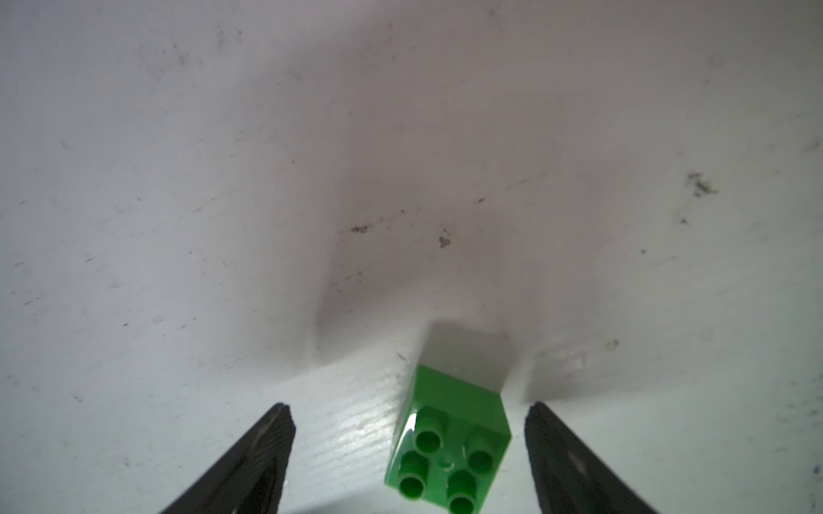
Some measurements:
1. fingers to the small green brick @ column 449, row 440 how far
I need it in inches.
0.5 inches
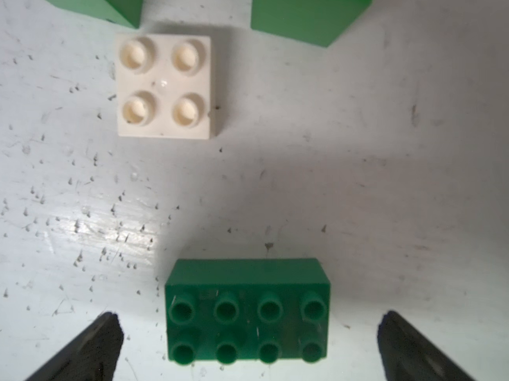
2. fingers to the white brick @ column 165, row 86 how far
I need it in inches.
3.3 inches
